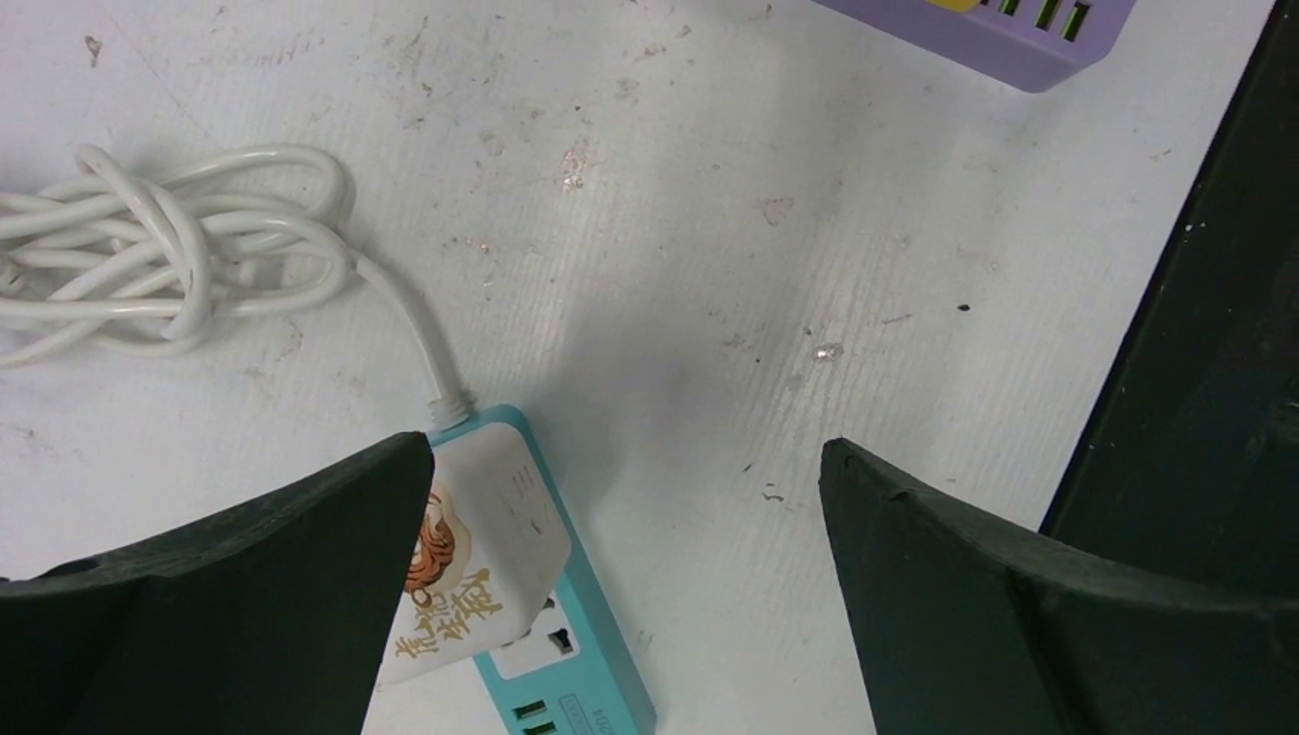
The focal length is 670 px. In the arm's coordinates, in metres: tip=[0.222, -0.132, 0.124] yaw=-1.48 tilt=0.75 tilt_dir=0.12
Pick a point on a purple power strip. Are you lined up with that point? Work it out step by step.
Purple power strip: pixel (1030, 42)
Where the gripper would land if lowered vertically: (644, 376)
Error right in the picture: about 0.126 m
Error up in the picture: about 0.116 m
Picture right, in the arm's axes = (cos(yaw), sin(yaw)) = (cos(-1.48), sin(-1.48)) = (0.091, -0.996)
Picture up, in the arm's axes = (-sin(yaw), cos(yaw)) = (0.996, 0.091)
Move = error right * picture right + error up * picture up = 0.126 * (0.091, -0.996) + 0.116 * (0.996, 0.091) = (0.127, -0.115) m
Goal = tip + move = (0.222, -0.132) + (0.127, -0.115) = (0.349, -0.247) m
Distance to move = sqrt(0.127^2 + (-0.115)^2) = 0.171 m
Lined up (within 0.02 m)? 0.171 >= 0.02, so no
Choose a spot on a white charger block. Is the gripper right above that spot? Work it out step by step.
White charger block: pixel (494, 544)
Where the gripper would land if lowered vertically: (644, 376)
Error right in the picture: about -0.038 m
Error up in the picture: about -0.035 m
Picture right, in the arm's axes = (cos(yaw), sin(yaw)) = (cos(-1.48), sin(-1.48)) = (0.091, -0.996)
Picture up, in the arm's axes = (-sin(yaw), cos(yaw)) = (0.996, 0.091)
Move = error right * picture right + error up * picture up = -0.038 * (0.091, -0.996) + (-0.035) * (0.996, 0.091) = (-0.038, 0.035) m
Goal = tip + move = (0.222, -0.132) + (-0.038, 0.035) = (0.184, -0.097) m
Distance to move = sqrt((-0.038)^2 + 0.035^2) = 0.052 m
Lined up (within 0.02 m)? 0.052 >= 0.02, so no
